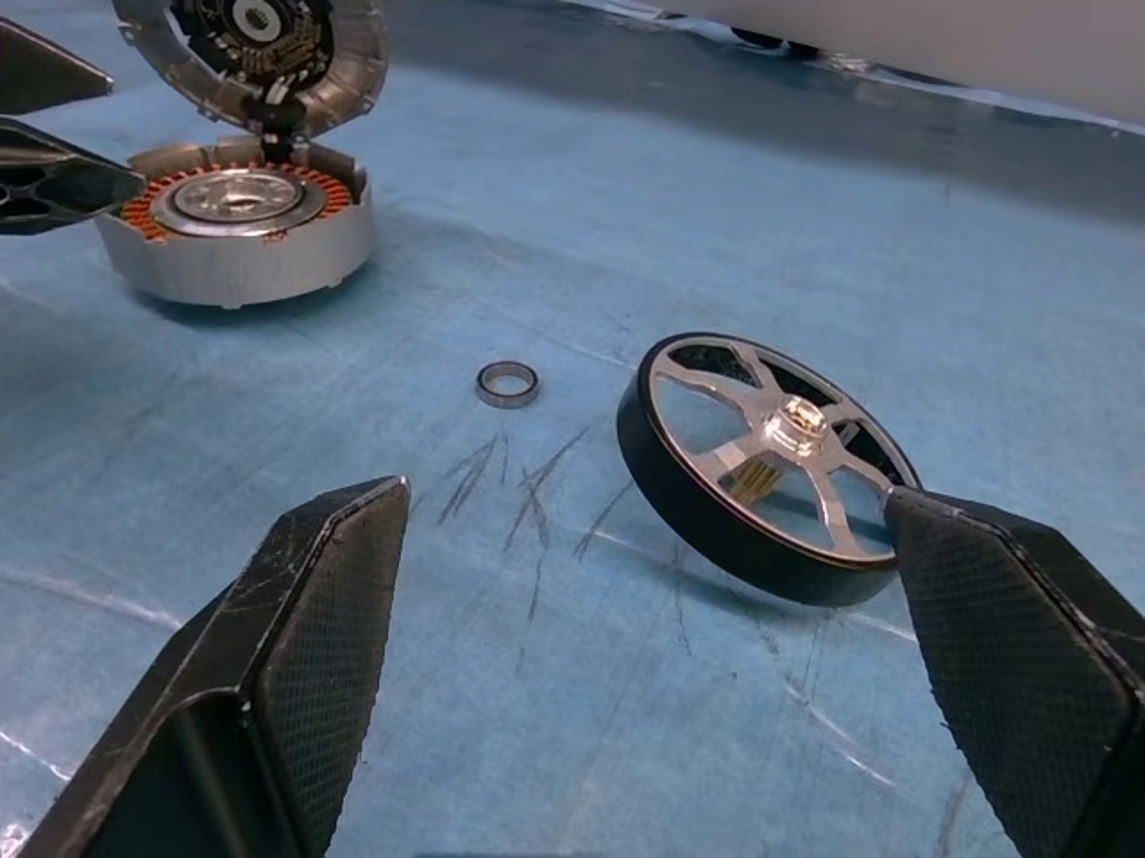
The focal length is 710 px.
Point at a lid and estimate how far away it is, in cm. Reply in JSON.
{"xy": [269, 67], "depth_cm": 25.9}
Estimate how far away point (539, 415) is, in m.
0.223
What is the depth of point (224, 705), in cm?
5.8
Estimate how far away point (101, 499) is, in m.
0.187
